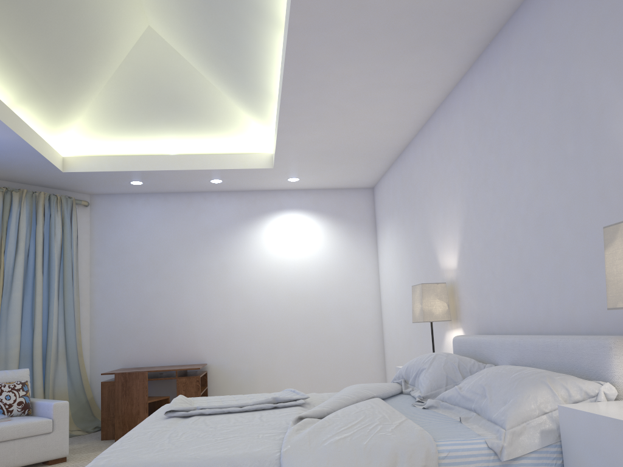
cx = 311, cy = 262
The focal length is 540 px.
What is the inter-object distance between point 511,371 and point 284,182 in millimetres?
4050

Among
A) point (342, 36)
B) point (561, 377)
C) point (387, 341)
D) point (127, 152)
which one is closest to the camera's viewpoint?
point (561, 377)

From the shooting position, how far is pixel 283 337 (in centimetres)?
593

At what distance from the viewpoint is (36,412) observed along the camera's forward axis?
421 centimetres

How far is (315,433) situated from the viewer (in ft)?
6.10

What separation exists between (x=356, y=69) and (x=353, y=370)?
355 cm

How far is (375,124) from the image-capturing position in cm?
432

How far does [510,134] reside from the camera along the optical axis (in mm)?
2934

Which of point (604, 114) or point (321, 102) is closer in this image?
point (604, 114)

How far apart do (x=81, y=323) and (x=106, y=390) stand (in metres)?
1.04

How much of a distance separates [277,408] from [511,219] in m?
1.62

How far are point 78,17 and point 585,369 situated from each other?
12.6ft

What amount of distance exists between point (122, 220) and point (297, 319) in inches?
87.2

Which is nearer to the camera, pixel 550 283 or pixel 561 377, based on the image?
pixel 561 377

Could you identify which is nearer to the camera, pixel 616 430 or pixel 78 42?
pixel 616 430

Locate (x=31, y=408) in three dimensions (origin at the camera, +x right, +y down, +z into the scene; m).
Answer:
(-2.21, 1.15, 4.24)

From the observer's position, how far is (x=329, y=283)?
607cm

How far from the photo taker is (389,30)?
2.95 meters

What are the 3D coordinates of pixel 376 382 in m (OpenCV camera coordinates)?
(0.73, 1.33, 5.98)

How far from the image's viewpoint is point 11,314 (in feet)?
16.6

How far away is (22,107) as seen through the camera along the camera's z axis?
14.1ft

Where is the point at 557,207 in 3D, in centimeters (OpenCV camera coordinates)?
(115, -26, 251)

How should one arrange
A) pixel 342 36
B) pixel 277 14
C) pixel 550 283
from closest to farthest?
pixel 550 283
pixel 342 36
pixel 277 14
